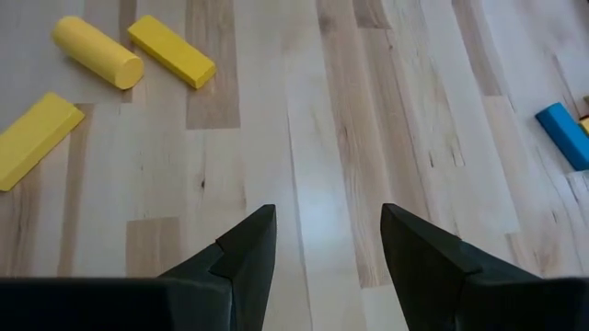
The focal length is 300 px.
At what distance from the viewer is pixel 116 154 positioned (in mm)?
236

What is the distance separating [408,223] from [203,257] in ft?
0.18

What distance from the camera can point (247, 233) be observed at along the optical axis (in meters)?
0.08

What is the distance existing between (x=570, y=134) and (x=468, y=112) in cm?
11.2

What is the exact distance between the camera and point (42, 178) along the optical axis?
22.1cm

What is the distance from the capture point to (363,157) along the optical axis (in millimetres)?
278

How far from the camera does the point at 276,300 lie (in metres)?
0.23

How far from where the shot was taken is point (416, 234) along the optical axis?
79 millimetres

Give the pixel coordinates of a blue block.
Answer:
(564, 133)

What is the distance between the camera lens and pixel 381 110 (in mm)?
298

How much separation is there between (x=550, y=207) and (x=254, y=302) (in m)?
0.35

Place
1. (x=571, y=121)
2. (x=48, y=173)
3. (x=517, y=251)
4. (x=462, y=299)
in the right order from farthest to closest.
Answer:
(x=571, y=121) → (x=517, y=251) → (x=48, y=173) → (x=462, y=299)

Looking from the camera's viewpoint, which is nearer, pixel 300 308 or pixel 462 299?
pixel 462 299

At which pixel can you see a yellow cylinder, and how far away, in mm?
[97,53], 229 mm

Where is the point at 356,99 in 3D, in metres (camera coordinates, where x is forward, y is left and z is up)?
(0.296, -0.057, 0.067)

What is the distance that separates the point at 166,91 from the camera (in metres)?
0.26

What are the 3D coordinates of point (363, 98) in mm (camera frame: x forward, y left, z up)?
(297, -65, 68)

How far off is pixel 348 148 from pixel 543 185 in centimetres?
21.6

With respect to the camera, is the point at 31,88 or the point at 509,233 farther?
the point at 509,233
